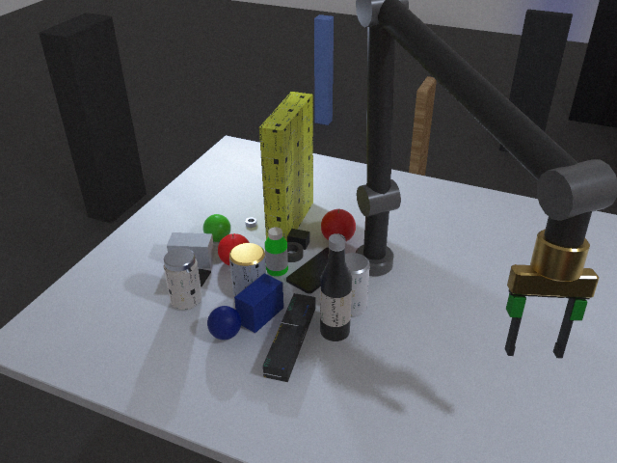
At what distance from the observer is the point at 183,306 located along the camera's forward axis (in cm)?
128.0

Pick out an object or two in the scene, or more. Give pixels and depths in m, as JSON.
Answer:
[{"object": "jar", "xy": [182, 278], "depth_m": 1.237}]

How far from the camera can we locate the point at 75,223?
9.930ft

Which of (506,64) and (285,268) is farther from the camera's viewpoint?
(506,64)

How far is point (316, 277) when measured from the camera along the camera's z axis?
1362mm

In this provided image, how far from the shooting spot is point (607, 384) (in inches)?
44.27

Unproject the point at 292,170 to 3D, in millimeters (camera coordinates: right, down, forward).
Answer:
(-36, -139, 1399)

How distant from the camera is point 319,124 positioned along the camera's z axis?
152.29 inches

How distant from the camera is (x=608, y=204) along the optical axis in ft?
2.584

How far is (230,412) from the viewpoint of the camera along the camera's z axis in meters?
1.082

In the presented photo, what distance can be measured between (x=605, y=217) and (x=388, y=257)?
1.979 feet

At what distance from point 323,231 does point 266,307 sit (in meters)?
0.288

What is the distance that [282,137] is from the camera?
1.297 m

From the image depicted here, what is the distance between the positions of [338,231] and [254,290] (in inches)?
11.37

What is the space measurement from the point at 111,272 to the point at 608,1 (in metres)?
3.252

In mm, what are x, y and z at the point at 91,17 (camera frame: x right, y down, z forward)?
(-942, -925, 2668)

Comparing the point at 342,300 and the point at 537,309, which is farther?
the point at 537,309

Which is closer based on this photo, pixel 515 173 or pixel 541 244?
pixel 541 244
